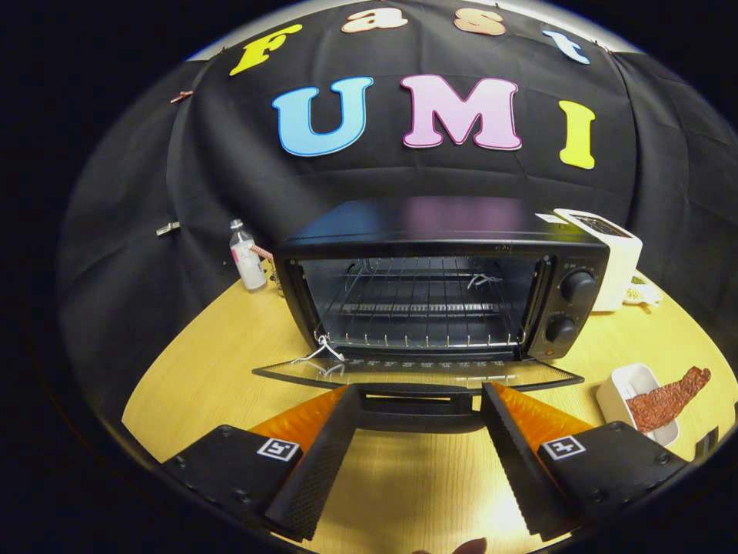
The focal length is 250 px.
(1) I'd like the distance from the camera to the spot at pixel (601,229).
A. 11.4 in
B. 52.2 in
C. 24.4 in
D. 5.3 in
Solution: A.
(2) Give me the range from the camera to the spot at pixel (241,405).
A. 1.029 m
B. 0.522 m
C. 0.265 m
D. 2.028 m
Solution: C.
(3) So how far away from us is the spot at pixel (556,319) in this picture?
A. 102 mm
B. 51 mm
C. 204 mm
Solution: C.
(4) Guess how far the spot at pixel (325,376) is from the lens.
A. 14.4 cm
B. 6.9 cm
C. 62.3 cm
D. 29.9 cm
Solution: D.
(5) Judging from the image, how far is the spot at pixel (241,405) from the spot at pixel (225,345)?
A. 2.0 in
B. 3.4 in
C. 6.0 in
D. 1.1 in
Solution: C.
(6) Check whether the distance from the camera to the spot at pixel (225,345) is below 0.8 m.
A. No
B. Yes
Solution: B.
